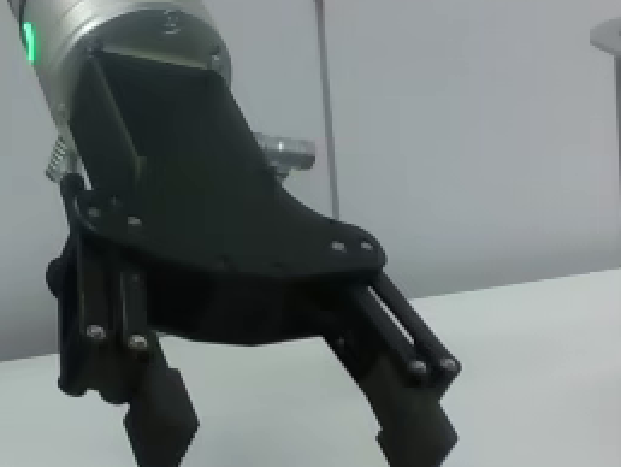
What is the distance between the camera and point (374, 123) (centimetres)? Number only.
85.3
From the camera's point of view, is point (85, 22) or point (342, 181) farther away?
point (342, 181)
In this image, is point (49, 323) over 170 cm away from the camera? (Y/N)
N.
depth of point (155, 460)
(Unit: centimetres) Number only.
39.4
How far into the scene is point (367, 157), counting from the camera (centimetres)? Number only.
85.9
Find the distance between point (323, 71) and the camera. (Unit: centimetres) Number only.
83.9
